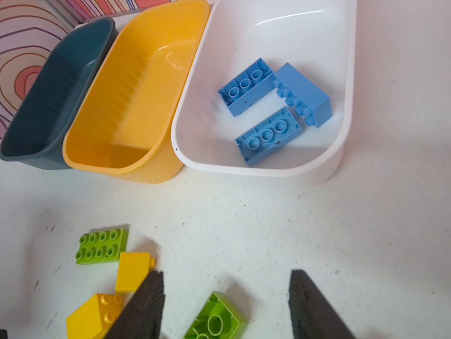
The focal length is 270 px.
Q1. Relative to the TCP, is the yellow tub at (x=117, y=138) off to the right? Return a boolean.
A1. false

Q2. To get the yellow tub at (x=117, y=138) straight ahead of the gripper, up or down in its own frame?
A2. down

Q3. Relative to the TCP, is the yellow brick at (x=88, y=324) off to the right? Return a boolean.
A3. false

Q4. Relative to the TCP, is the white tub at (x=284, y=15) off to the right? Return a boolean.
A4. true

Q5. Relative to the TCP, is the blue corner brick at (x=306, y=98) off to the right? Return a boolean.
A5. true

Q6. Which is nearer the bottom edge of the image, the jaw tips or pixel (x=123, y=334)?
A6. pixel (x=123, y=334)

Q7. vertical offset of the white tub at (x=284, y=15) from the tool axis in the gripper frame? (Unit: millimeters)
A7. up by 52 mm

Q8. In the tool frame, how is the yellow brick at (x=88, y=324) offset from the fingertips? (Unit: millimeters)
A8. left by 120 mm, then down by 173 mm, then forward by 87 mm

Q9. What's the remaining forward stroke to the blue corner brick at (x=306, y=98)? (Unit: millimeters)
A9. about 179 mm

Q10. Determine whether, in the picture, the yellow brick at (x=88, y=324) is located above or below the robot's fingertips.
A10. below

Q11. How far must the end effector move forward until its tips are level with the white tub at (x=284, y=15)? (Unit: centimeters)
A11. about 32.1 cm

